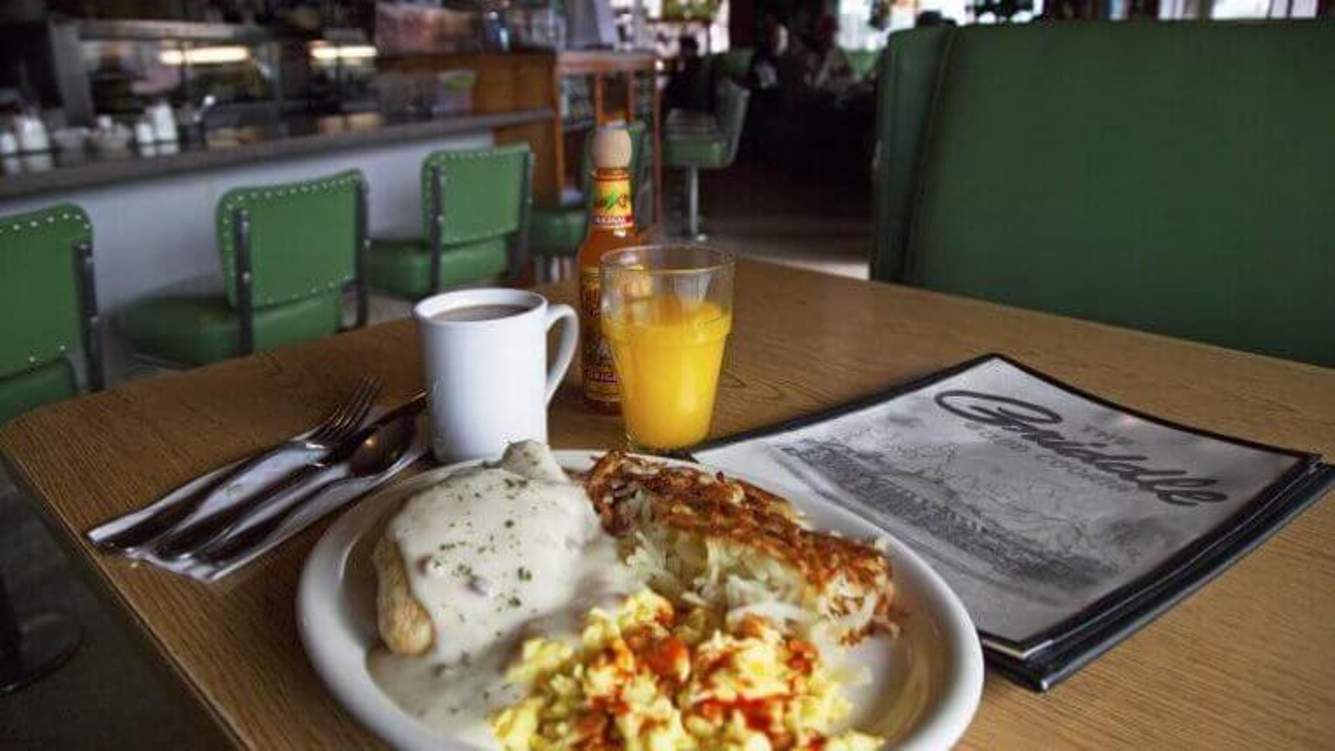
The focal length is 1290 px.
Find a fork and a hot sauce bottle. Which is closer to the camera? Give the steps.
Fork: at (230, 477), depth: about 73.0 cm
Hot sauce bottle: at (590, 256), depth: about 88.0 cm
Compare the depths: 73.0 < 88.0
Answer: fork
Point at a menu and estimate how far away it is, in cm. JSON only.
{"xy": [1040, 501], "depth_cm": 71.1}
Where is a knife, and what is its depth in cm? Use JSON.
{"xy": [273, 494], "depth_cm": 70.6}
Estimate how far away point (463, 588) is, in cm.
55.5
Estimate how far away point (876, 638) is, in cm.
57.0
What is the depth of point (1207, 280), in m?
1.268
